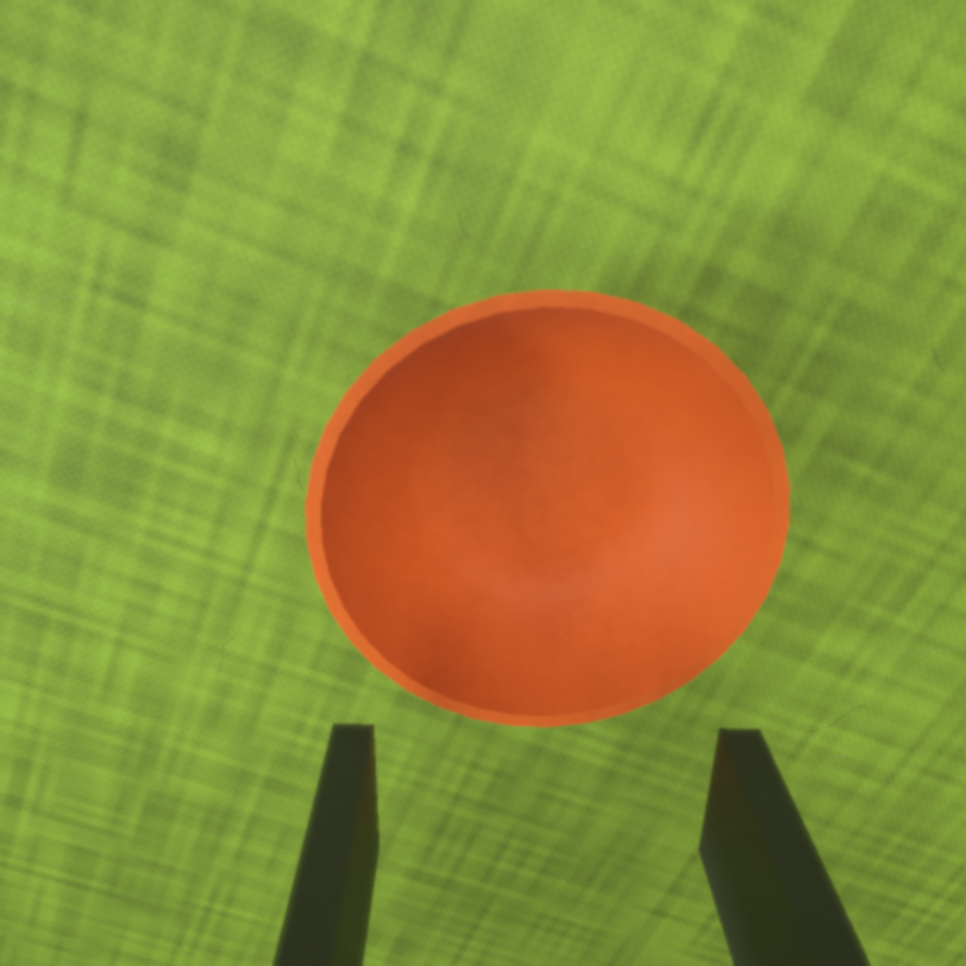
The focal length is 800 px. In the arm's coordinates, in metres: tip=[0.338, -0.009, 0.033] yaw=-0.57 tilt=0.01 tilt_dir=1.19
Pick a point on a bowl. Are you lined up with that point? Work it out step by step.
Bowl: pixel (547, 508)
Spot straight below the gripper: (518, 529)
Offset right in the image ≈ 0.006 m
Offset up in the image ≈ 0.005 m
Image right, in the arm's axes = (cos(yaw), sin(yaw)) = (cos(-0.57), sin(-0.57)) = (0.842, -0.540)
Image up, in the arm's axes = (-sin(yaw), cos(yaw)) = (0.540, 0.842)
Move = offset right · image right + offset up · image up = 0.006 · (0.842, -0.540) + 0.005 · (0.540, 0.842) = (0.008, 0.001) m
Target = tip + move = (0.338, -0.009) + (0.008, 0.001) = (0.346, -0.008) m
Length of the move = √(0.008² + 0.001²) = 0.008 m
Lined up (within 0.02 m)? 0.008 < 0.02, so yes
